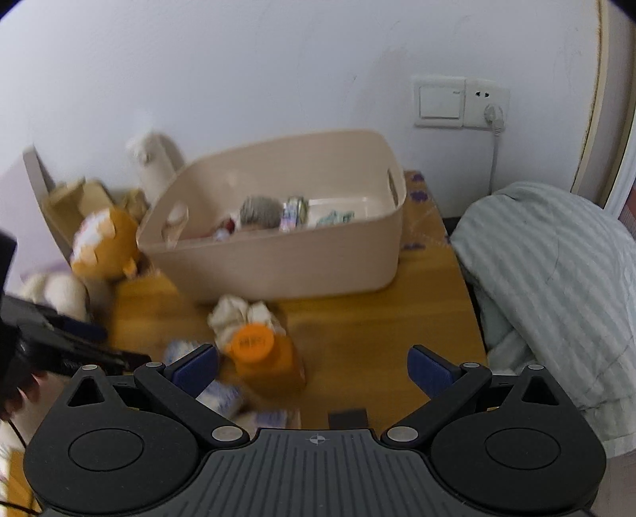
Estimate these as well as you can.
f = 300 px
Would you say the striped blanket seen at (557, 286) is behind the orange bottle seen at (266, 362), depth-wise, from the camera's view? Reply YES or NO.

YES

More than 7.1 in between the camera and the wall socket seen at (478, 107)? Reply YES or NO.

YES

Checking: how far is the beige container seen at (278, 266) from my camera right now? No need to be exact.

about 26 cm

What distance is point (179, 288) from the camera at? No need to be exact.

about 31 cm

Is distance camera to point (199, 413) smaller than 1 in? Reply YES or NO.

NO

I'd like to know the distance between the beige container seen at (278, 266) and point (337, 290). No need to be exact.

about 7 cm

